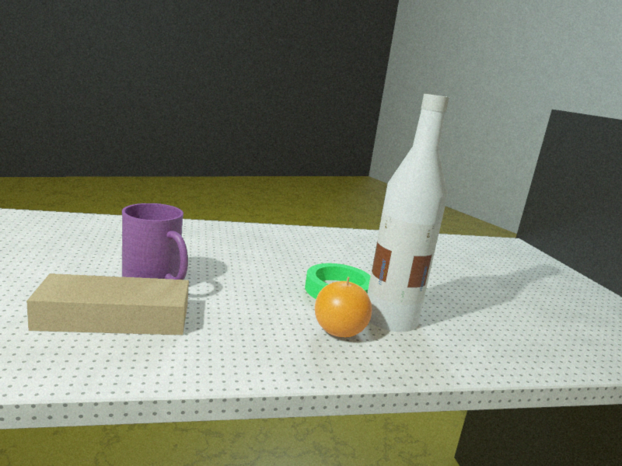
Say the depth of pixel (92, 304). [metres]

0.532

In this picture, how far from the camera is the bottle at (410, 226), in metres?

0.592

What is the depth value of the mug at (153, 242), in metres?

0.616

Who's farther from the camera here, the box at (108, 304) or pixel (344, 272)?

pixel (344, 272)

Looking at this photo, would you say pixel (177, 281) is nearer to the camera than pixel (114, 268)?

yes

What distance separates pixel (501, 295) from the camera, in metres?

0.802

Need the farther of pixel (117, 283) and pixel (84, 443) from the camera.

pixel (84, 443)

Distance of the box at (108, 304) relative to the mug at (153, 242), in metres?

0.107

